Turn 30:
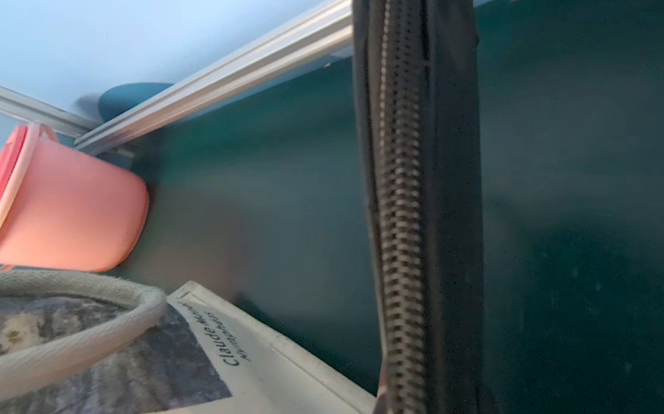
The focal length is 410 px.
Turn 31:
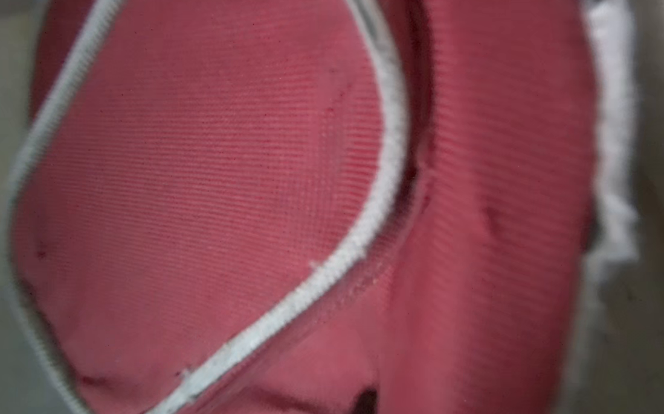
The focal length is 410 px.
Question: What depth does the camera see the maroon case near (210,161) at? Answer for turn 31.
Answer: 9.9 cm

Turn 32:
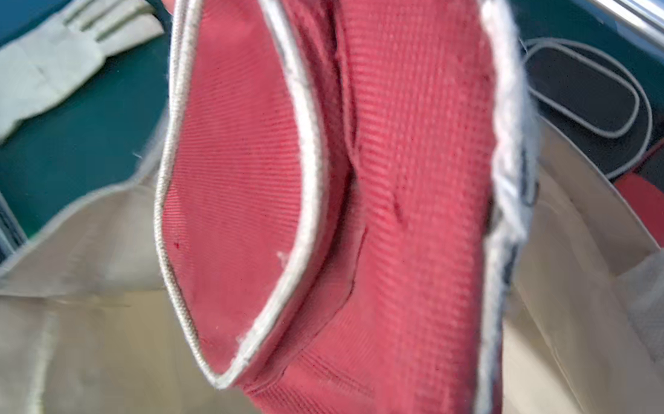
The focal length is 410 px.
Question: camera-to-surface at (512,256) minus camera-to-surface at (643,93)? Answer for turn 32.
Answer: -37.9 cm

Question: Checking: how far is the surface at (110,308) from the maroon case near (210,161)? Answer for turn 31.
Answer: 7.2 cm

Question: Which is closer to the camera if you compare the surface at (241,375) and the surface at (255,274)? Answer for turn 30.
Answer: the surface at (241,375)

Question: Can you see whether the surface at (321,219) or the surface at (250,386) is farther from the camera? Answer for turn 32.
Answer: the surface at (250,386)

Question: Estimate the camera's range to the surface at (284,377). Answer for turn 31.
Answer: 11.4 cm

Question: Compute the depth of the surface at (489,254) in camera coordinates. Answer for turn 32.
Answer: 5.7 cm

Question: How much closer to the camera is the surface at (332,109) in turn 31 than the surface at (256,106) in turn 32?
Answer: 3.7 cm

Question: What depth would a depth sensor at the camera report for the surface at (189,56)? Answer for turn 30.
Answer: 60.6 cm

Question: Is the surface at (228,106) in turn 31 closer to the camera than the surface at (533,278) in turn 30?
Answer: yes

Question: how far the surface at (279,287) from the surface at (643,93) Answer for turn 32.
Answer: 53.5 cm

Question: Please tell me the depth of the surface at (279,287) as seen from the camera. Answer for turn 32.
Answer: 11.5 cm

